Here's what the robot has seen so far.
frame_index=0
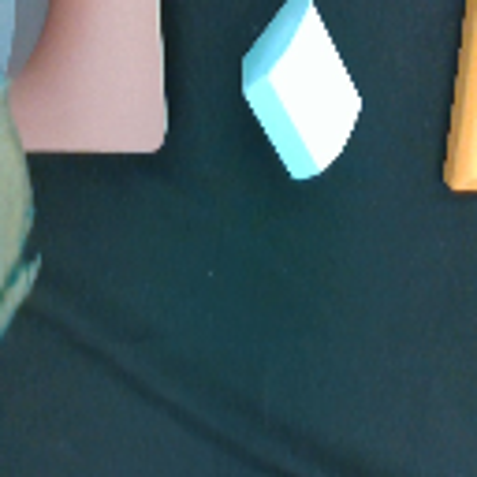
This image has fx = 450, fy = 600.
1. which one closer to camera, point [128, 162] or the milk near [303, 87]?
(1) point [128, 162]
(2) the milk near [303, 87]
2
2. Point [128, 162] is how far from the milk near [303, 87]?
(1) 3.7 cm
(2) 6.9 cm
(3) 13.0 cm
3
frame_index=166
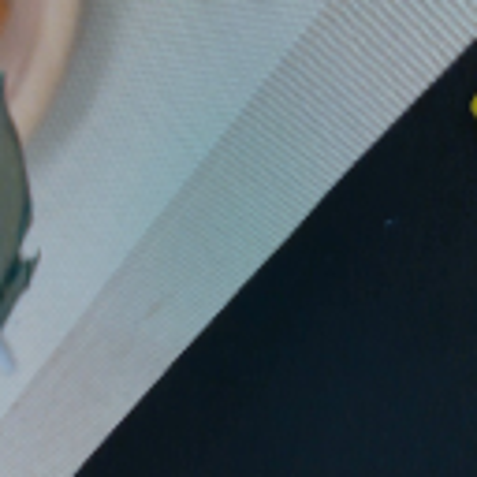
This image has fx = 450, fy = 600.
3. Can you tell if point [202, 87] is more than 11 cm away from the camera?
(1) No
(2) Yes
2
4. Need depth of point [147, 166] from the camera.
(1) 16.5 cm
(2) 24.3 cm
1
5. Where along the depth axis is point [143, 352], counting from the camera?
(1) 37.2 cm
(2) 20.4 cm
2
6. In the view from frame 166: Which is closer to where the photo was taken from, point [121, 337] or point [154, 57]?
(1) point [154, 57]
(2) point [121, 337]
1
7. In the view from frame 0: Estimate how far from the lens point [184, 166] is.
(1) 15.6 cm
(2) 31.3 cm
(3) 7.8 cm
2
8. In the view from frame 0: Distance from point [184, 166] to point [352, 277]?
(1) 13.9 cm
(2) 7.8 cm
1
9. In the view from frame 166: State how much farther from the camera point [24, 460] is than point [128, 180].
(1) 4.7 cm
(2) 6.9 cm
2
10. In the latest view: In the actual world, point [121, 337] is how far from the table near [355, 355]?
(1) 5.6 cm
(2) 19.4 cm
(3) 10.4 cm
3
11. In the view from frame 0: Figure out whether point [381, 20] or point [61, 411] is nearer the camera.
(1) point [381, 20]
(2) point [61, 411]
1
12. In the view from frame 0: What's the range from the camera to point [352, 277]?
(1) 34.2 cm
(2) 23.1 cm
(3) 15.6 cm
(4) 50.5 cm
1
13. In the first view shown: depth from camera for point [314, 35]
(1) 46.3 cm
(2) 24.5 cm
2
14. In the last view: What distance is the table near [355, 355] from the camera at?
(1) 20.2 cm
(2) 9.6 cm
1
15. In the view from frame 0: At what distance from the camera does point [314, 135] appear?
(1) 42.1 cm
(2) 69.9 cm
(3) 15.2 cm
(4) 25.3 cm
4
